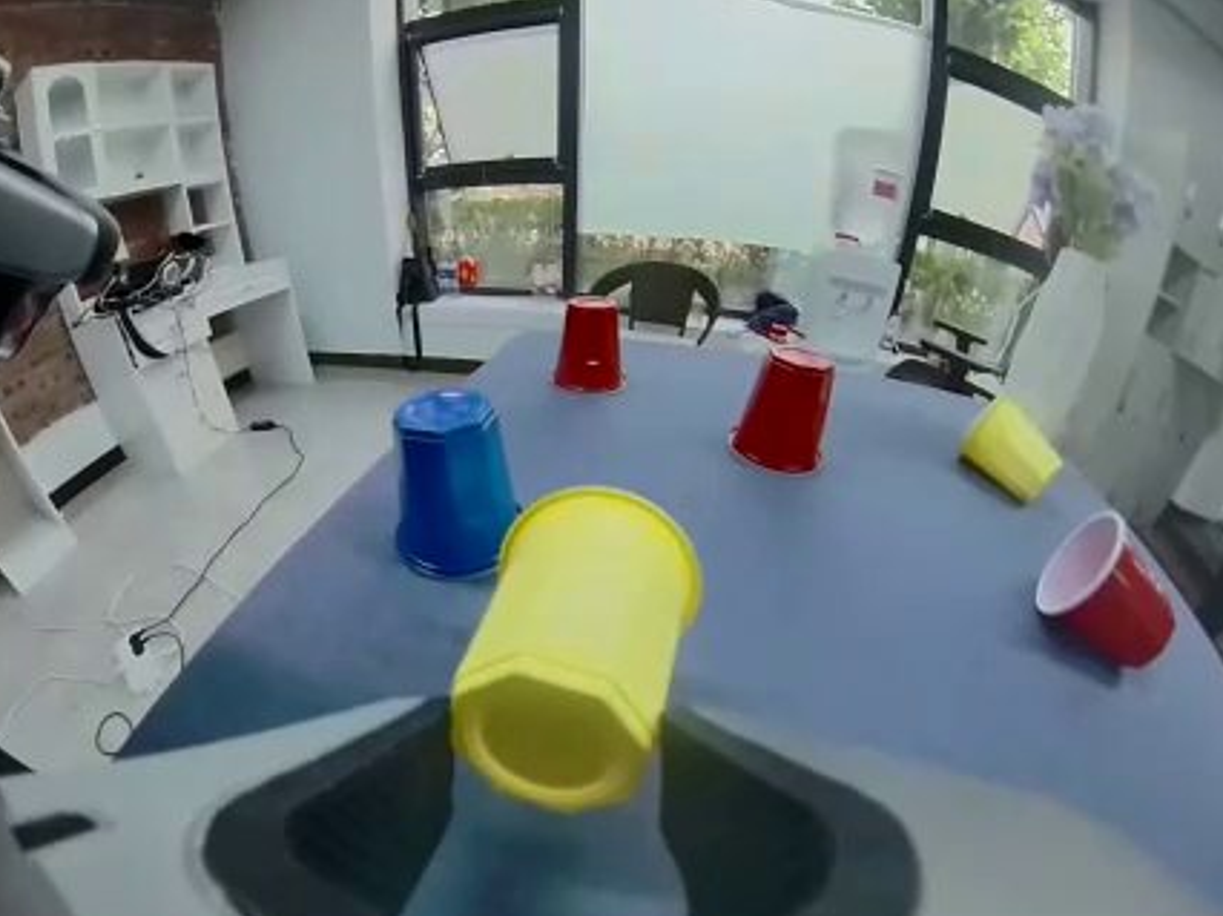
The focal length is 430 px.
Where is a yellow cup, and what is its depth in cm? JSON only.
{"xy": [578, 636], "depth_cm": 9.5}
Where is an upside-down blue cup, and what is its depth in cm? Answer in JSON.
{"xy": [446, 486], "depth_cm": 19.3}
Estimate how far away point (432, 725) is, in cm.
8.4
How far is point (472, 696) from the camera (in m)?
0.092
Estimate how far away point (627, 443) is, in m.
0.326
